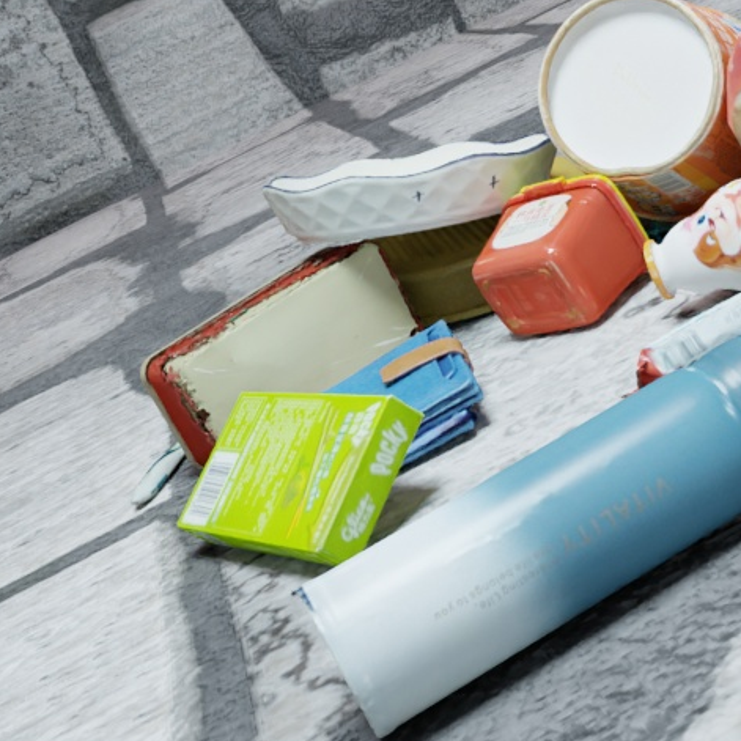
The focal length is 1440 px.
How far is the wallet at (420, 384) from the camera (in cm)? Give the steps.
Opposite edges: (332, 392), (444, 321)
Physical size: about 7.7 cm
Size in the image = sqrt((444 - 332)^2 + (392 - 321)^2) = 133 px
Distance = focal length * physical size / size in the image = 1440 * 7.7 / 133 = 83.4 cm
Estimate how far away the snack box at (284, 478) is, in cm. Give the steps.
Opposite edges: (178, 524), (420, 413)
Physical size: about 13.9 cm
Size in the image = sqrt((420 - 178)^2 + (524 - 413)^2) = 266 px
Distance = focal length * physical size / size in the image = 1440 * 13.9 / 266 = 75.2 cm
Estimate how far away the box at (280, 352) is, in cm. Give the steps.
Opposite edges: (164, 415), (394, 278)
Physical size: about 17.2 cm
Size in the image = sqrt((394 - 164)^2 + (415 - 278)^2) = 268 px
Distance = focal length * physical size / size in the image = 1440 * 17.2 / 268 = 92.4 cm
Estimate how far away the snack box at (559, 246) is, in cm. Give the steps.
Opposite edges: (471, 268), (645, 268)
Physical size: about 10.7 cm
Size in the image = 645 - 471 = 174 px
Distance = focal length * physical size / size in the image = 1440 * 10.7 / 174 = 88.6 cm
